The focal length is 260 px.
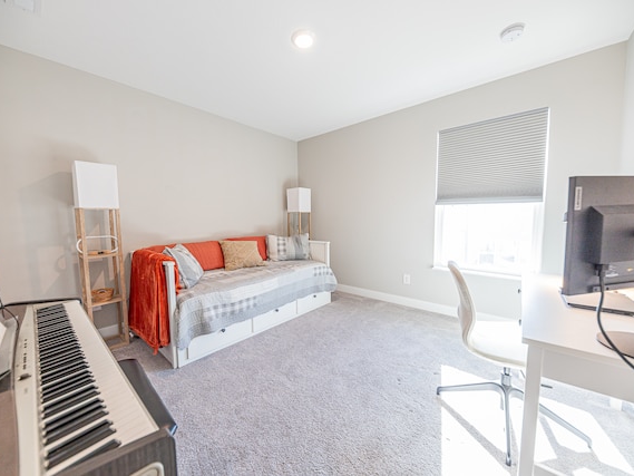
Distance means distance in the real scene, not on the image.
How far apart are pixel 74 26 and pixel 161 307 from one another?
6.79 feet

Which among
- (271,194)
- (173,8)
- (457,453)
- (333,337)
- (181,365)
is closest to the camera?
(457,453)

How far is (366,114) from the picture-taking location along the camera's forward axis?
336 cm

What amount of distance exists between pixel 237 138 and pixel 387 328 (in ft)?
9.97

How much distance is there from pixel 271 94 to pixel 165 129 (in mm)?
1229

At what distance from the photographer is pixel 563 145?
2.30 metres

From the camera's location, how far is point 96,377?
712 mm

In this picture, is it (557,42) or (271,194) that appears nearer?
(557,42)

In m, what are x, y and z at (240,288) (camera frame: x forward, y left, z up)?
(2.34, 0.72, -0.46)

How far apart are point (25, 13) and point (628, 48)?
423cm

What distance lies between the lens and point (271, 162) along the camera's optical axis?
3989mm

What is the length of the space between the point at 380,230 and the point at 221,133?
2.45 m

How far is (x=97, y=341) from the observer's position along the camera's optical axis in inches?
36.2

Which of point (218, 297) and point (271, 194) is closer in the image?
point (218, 297)

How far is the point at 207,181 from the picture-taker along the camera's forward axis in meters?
3.18

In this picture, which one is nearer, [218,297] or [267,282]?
[218,297]

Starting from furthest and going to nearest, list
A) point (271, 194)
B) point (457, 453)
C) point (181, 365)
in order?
point (271, 194) > point (181, 365) > point (457, 453)

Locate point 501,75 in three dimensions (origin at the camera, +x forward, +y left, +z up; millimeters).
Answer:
(2496, -1733, 1534)

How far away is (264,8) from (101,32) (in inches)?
48.0

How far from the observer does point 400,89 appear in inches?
107

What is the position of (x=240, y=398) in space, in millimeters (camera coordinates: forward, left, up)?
(1659, 508, -1047)

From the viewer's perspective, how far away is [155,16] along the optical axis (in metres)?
1.65

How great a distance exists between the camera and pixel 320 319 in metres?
2.93
